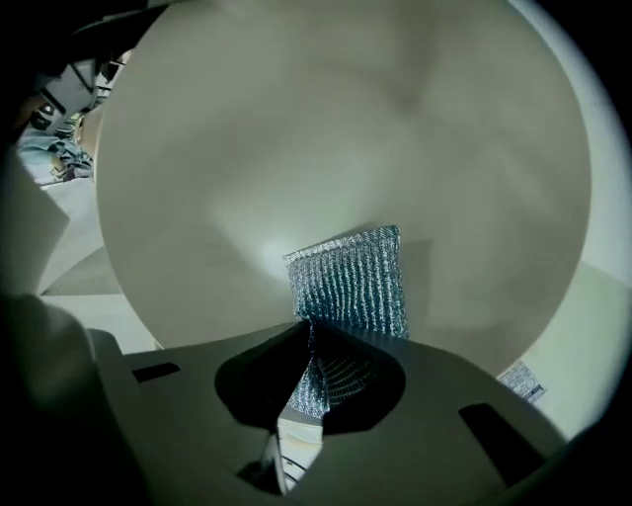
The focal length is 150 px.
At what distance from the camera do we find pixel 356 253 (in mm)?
112

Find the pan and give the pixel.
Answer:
(337, 129)

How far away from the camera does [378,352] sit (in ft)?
0.198

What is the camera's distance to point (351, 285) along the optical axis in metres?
0.113

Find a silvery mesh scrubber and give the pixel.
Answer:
[352,281]

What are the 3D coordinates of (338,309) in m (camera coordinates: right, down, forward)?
(0.017, 0.047, 0.113)

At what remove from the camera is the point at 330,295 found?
0.116 meters

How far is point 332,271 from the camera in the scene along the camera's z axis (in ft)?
0.383

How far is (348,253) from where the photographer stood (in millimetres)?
114

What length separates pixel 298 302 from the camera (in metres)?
0.119

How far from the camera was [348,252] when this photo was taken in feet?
0.375
